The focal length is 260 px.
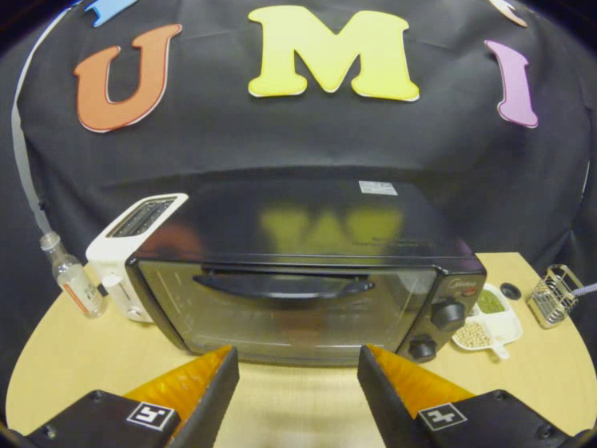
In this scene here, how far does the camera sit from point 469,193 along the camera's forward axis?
0.537 meters

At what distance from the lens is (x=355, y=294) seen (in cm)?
19.2

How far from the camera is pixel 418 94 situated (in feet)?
1.472

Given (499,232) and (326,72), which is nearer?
(326,72)

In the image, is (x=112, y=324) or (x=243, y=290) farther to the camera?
(x=112, y=324)

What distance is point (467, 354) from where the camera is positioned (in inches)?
10.57

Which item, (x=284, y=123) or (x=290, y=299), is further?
(x=284, y=123)

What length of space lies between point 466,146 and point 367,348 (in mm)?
584

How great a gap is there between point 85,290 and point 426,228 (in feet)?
1.805

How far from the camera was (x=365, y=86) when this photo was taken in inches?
17.89

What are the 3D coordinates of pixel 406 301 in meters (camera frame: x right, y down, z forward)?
(0.097, 0.077, 0.206)

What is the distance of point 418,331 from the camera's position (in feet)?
0.730

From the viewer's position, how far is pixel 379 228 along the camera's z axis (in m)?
0.242

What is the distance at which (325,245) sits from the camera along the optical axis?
0.717 feet

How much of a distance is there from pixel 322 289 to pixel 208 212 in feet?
0.591

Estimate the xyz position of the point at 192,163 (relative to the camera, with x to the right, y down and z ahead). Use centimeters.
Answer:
(-23.5, -16.0, 52.7)

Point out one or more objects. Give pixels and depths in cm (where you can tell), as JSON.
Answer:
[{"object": "wire basket", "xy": [553, 296]}, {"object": "toaster oven", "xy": [306, 296], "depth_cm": 18.8}, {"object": "white toaster", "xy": [127, 247], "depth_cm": 28.3}, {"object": "small bottle", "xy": [71, 276]}, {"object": "wooden table", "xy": [63, 367]}]
